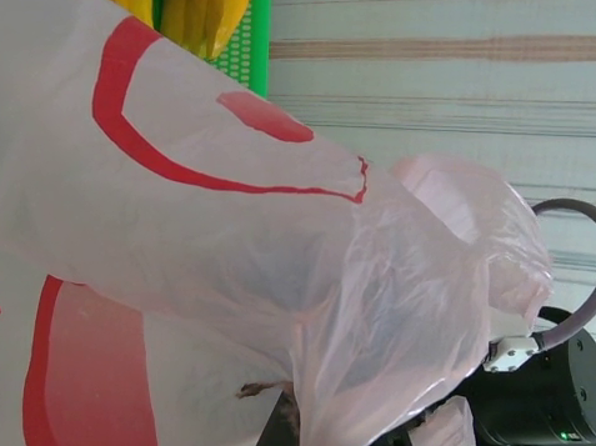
camera distance: the point at (210, 41) less than the point at (439, 30)?

yes

For my depth test, please say which of the point at (491, 90) and the point at (589, 430) is the farther object.

the point at (491, 90)

Please determine how far apart the point at (589, 430) and the point at (210, 41) are.

around 430 millimetres

Please verify whether the lens is less than 1400 millimetres from the point at (466, 34).

yes

Judging from the image, how far is the point at (421, 63) from the point at (491, 90)?

around 112 millimetres

Estimate, in the real 3D scene, the distance from the point at (439, 30) to the point at (280, 88).

around 264 millimetres

300 millimetres — is the point at (280, 88) closer than that to the camera?

no

